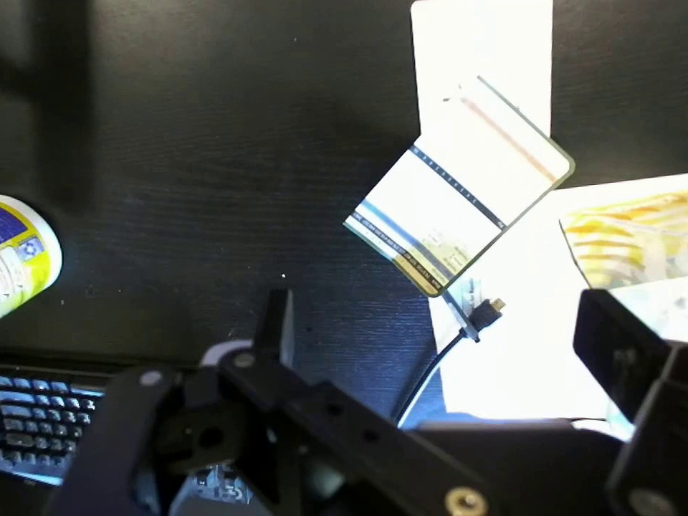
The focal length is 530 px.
Given 0.4 m, is the surface at (x=33, y=394) nearer the camera than that? Return a boolean.
Answer: False
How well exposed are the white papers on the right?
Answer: They're overexposed and washed out.
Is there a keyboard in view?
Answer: Yes, part of a dark keyboard shows at the lower left.
Would you say the surface at (x=496, y=281) sits under 1.1 m away from the camera? Return a boolean.
Answer: True
What's the distance from my viewpoint to the surface at (x=450, y=349)? Tell me briefly.
Answer: Maybe 0.487 m.
Tell me if the surface at (x=279, y=369) is nearer to the camera than 0.05 m. Return a boolean.
Answer: False
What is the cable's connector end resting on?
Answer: A white sheet that looks like paper.
